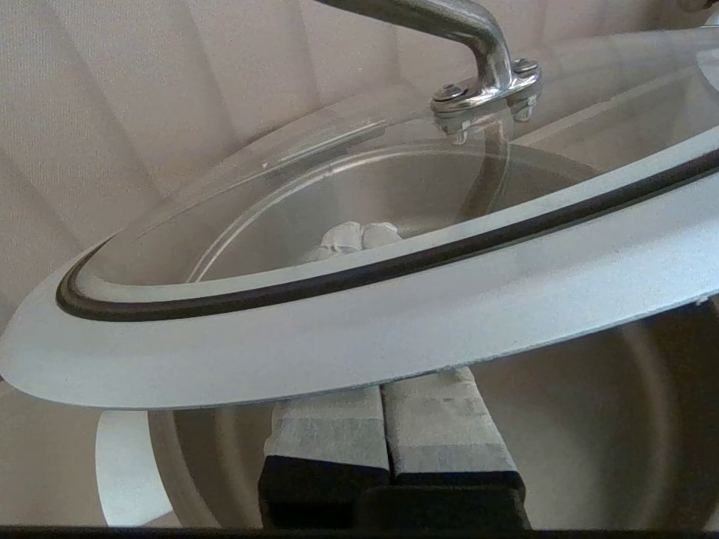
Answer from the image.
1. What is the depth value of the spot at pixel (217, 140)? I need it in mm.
Estimated at 405 mm.
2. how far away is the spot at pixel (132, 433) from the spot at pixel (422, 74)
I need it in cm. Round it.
Best guess: 38 cm.
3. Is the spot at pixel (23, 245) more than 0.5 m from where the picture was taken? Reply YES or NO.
NO.
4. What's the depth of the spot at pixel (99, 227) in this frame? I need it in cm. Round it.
Roughly 40 cm.
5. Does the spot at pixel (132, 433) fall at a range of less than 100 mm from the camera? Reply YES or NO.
NO.
